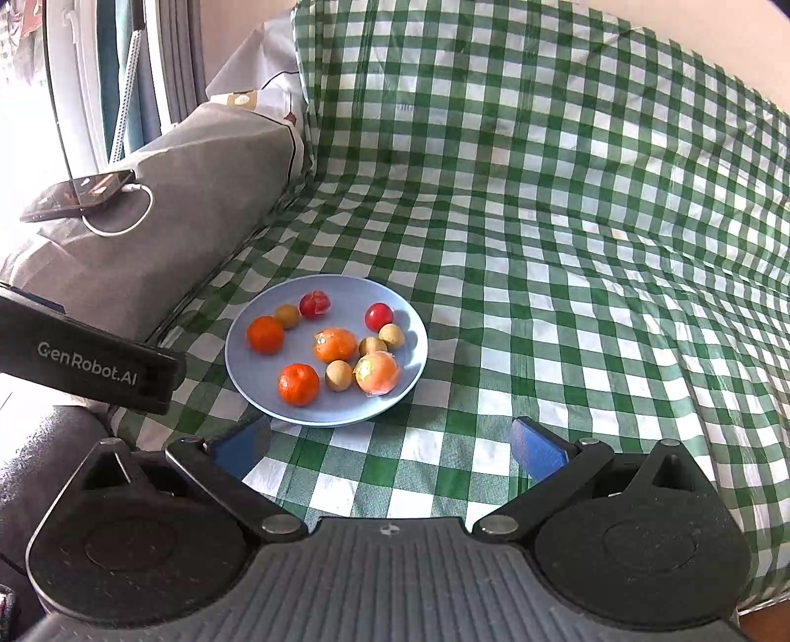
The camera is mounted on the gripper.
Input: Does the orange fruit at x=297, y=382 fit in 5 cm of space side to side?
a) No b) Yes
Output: b
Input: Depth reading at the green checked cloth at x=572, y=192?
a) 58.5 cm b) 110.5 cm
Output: a
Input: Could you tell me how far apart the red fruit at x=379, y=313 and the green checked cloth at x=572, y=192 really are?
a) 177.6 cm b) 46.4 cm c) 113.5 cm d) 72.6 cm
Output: b
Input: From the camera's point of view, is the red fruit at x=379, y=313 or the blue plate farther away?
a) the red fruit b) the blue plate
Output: a
